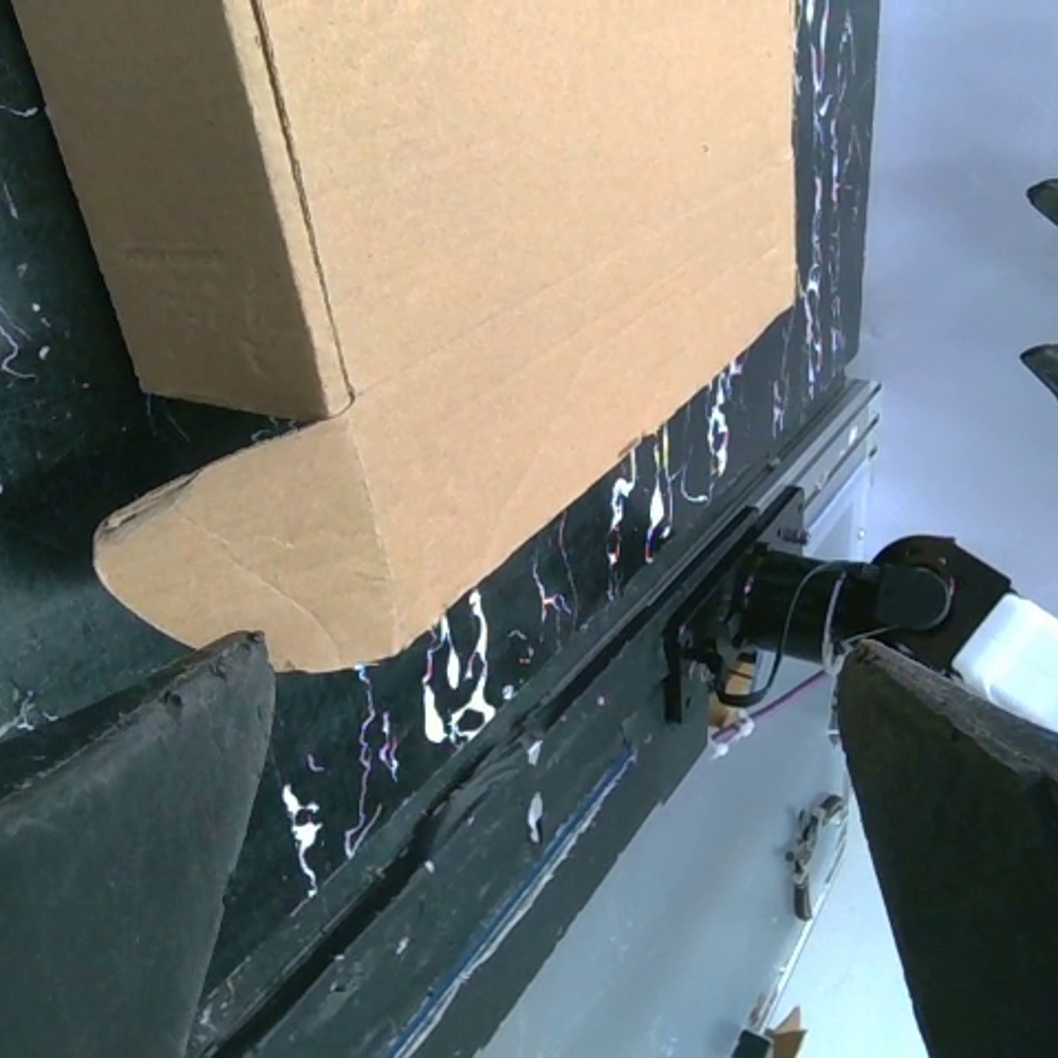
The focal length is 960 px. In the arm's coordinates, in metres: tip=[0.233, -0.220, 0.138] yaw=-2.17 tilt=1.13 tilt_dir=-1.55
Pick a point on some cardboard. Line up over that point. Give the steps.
Cardboard: pixel (437, 203)
Spot straight below the gripper: (232, 568)
Offset right in the picture ≈ 0.054 m
Offset up in the picture ≈ 0.067 m
Picture right, in the arm's axes = (cos(yaw), sin(yaw)) = (cos(-2.17), sin(-2.17)) = (-0.564, -0.826)
Picture up, in the arm's axes = (-sin(yaw), cos(yaw)) = (0.826, -0.564)
Move = offset right × picture right + offset up × picture up = 0.054 × (-0.564, -0.826) + 0.067 × (0.826, -0.564) = (0.025, -0.082) m
New position = tip + move = (0.233, -0.220) + (0.025, -0.082) = (0.258, -0.302) m
Length of the move = √(0.025² + (-0.082)²) = 0.086 m
Lined up already (within 0.02 m)? 0.086 ≥ 0.02, so no
